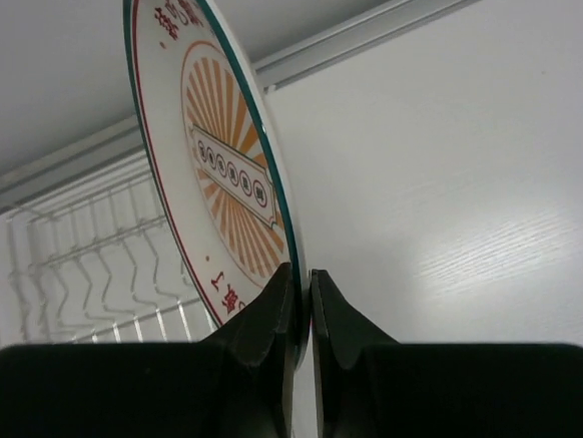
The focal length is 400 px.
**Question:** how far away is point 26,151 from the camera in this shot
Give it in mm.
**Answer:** It's 555 millimeters away.

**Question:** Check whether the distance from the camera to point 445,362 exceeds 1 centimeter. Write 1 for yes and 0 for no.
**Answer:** 1

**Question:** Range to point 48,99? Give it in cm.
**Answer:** About 48.5 centimeters from the camera.

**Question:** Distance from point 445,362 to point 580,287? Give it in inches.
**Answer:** It comes to 17.2 inches.

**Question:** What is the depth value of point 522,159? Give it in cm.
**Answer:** Estimated at 40.2 centimeters.

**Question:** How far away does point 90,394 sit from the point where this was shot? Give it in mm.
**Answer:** 32 millimeters.

